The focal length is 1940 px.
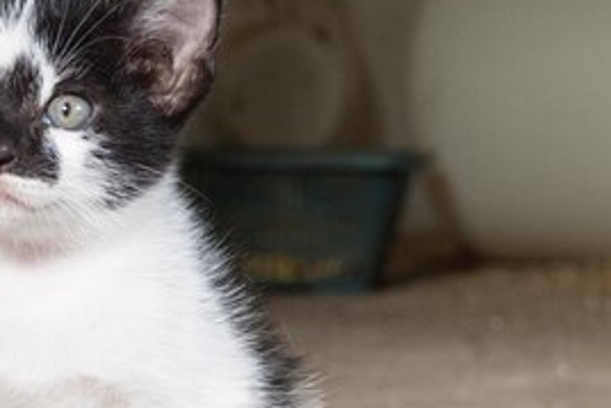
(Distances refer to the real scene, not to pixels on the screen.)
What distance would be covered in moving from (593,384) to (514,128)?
5.38ft

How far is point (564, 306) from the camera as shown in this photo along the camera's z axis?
14.6 ft

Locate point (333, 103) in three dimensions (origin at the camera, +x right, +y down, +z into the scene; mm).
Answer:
(82, -285, 5542)

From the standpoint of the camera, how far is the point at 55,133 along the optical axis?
5.65ft

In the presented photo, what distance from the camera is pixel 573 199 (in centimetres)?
492

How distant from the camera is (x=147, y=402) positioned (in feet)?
5.61

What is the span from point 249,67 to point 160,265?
143 inches

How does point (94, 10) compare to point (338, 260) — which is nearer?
point (94, 10)

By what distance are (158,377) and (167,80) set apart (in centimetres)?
28

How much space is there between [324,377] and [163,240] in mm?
1684

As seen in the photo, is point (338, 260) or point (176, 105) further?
point (338, 260)

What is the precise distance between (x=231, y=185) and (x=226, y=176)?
3 centimetres

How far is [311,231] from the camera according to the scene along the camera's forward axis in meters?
4.65

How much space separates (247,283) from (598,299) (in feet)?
8.99

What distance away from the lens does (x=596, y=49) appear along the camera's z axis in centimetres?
493

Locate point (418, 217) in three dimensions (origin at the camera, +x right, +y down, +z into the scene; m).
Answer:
(0.35, 0.04, 6.08)

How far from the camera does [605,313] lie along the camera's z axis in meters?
4.33

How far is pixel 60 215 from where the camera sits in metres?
1.71

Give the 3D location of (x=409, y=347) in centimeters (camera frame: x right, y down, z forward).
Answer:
(20, 28, 383)

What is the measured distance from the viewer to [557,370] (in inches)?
140
